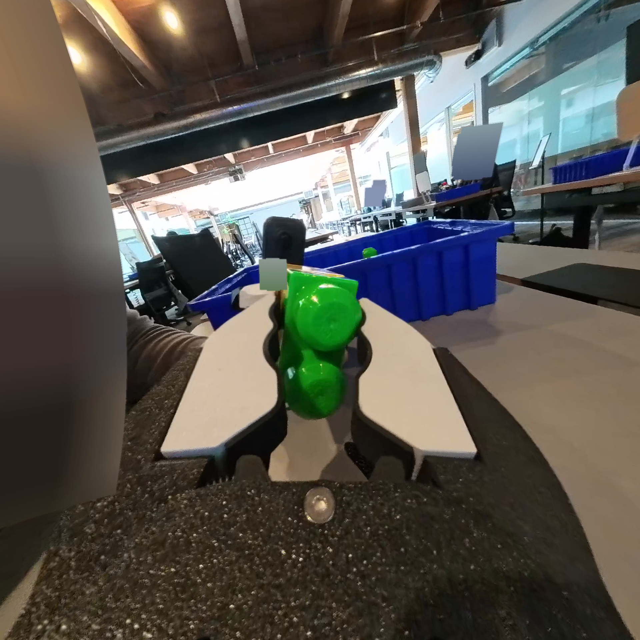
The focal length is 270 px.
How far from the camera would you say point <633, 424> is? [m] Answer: 0.162 m
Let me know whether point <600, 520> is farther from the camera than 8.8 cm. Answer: yep
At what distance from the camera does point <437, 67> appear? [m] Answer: 4.206 m
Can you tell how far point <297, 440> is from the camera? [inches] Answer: 8.7 in
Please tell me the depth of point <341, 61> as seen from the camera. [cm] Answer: 410.7 cm
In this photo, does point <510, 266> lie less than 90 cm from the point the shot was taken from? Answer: yep
